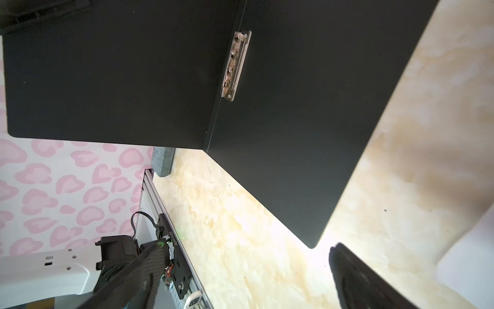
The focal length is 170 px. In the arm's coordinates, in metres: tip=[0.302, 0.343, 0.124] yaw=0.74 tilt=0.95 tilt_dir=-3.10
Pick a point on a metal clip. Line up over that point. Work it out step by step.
Metal clip: at (234, 66)
Going straight down, the gripper lands at: (327, 215)
Offset right in the image ≈ -0.137 m
Offset up in the image ≈ 0.200 m
Image right, in the arm's axes = (cos(yaw), sin(yaw)) = (cos(0.74), sin(0.74)) = (0.738, 0.674)
Image up, in the arm's axes = (-sin(yaw), cos(yaw)) = (-0.674, 0.738)
Move = offset right × image right + offset up × image up = -0.137 × (0.738, 0.674) + 0.200 × (-0.674, 0.738) = (-0.236, 0.055) m
New position = tip + move = (0.302, 0.343) + (-0.236, 0.055) = (0.066, 0.398) m
Length of the move = √((-0.236)² + 0.055²) = 0.242 m
Already lined up (within 0.02 m)? 0.242 ≥ 0.02, so no
